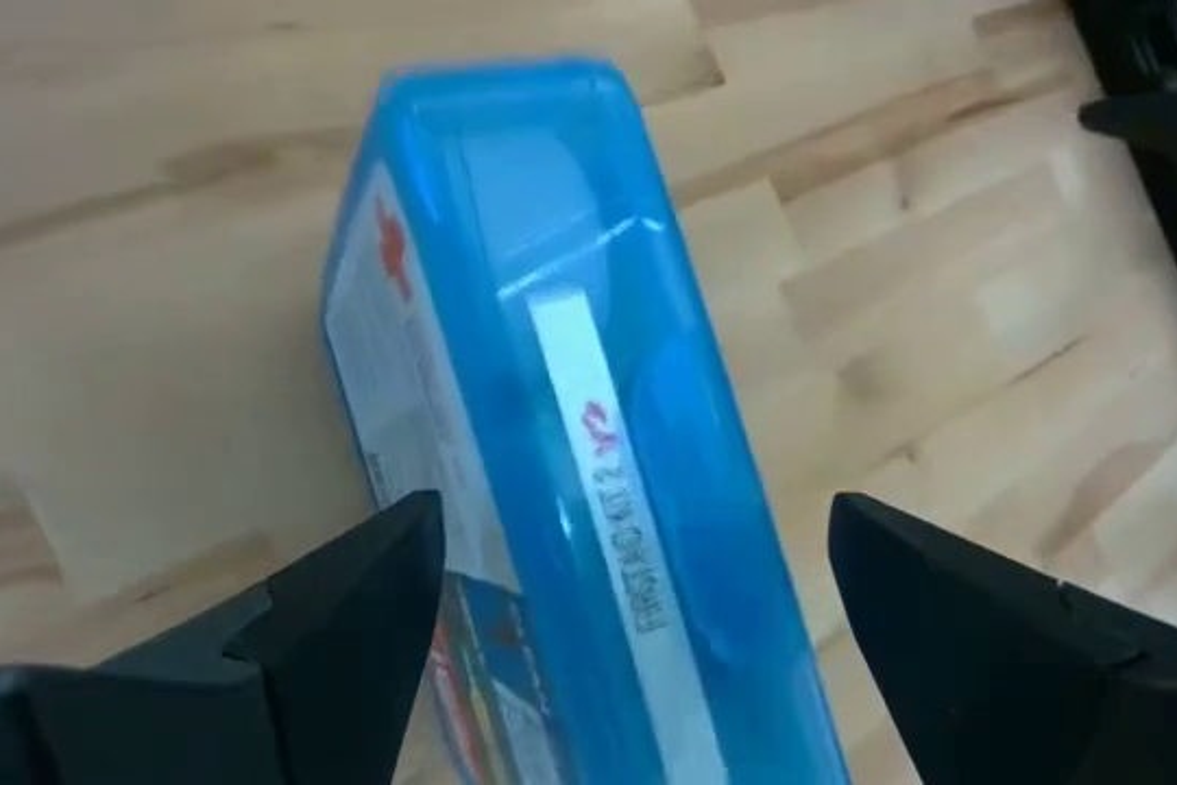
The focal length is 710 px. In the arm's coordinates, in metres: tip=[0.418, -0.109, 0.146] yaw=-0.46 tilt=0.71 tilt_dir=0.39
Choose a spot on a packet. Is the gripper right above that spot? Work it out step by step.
Packet: pixel (593, 415)
Where the gripper would land: (642, 522)
Gap right in the picture: about -0.013 m
Gap up in the picture: about 0.015 m
Picture right, in the arm's axes = (cos(yaw), sin(yaw)) = (cos(-0.46), sin(-0.46)) = (0.896, -0.444)
Picture up, in the arm's axes = (-sin(yaw), cos(yaw)) = (0.444, 0.896)
Move = gap right * picture right + gap up * picture up = -0.013 * (0.896, -0.444) + 0.015 * (0.444, 0.896) = (-0.005, 0.019) m
Goal = tip + move = (0.418, -0.109) + (-0.005, 0.019) = (0.413, -0.090) m
Length of the move = sqrt((-0.005)^2 + 0.019^2) = 0.01965 m
Lined up (within 0.02 m)? 0.01965 < 0.02, so yes
